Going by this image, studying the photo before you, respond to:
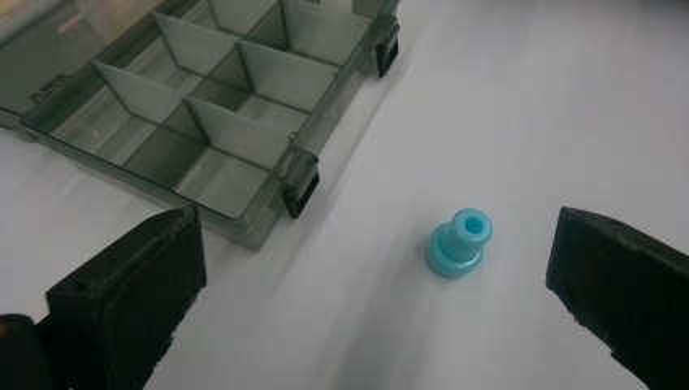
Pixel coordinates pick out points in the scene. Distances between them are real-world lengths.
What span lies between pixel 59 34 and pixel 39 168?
123 millimetres

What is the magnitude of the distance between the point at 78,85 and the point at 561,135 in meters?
0.284

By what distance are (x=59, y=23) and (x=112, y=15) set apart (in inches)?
1.52

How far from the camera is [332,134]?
0.714 feet

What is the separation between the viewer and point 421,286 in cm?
17.6

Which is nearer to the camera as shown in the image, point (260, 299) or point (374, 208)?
point (260, 299)

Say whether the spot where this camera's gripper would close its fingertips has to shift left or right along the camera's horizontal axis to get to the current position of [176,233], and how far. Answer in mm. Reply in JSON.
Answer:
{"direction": "left", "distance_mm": 44}

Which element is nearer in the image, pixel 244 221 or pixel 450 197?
pixel 244 221

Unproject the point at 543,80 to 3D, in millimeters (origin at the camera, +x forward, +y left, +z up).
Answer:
(246, -139, 80)

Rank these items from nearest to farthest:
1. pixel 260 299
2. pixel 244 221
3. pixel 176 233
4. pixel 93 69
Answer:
pixel 176 233 → pixel 244 221 → pixel 260 299 → pixel 93 69

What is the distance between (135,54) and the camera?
215mm

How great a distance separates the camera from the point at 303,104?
22.1 cm

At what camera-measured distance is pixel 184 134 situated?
187mm

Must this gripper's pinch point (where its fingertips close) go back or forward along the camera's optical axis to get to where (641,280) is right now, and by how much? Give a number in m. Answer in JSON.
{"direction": "back", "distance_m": 0.047}

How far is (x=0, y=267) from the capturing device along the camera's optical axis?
0.587ft

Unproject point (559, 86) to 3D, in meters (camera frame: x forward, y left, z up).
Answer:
(0.243, -0.149, 0.075)

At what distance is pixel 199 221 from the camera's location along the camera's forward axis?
79mm

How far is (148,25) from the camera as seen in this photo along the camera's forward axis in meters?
0.215

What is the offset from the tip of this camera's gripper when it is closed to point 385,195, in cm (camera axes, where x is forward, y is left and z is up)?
(8.7, -1.4, 0.7)

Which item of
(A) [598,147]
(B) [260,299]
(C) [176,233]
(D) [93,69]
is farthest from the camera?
(A) [598,147]

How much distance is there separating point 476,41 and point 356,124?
0.405 ft

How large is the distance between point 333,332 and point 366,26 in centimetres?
17.5

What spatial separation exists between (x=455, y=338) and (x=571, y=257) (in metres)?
0.099

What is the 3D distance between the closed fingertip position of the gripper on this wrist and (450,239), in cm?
5.9

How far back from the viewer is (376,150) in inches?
8.50

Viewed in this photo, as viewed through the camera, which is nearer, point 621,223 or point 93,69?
point 621,223

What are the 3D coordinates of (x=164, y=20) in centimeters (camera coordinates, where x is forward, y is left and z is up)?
(21.2, 10.9, 10.6)
